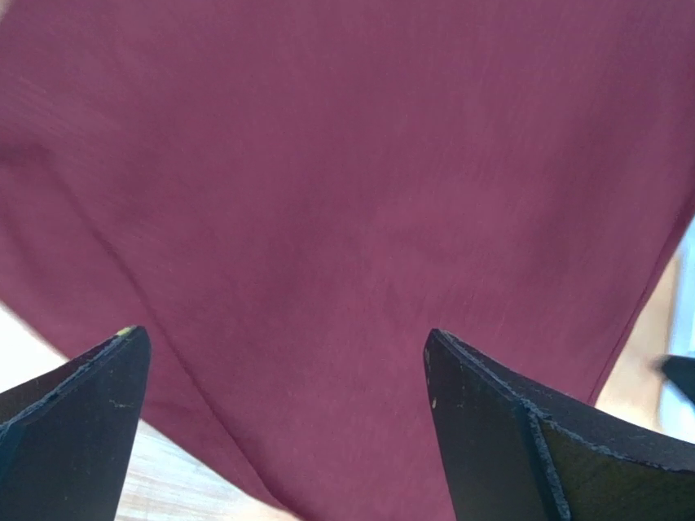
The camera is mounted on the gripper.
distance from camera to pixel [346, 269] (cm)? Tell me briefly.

33.3 cm or so.

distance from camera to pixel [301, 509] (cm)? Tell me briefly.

Somewhere near 34.2 cm.

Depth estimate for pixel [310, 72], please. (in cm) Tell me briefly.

Approximately 30.6 cm.

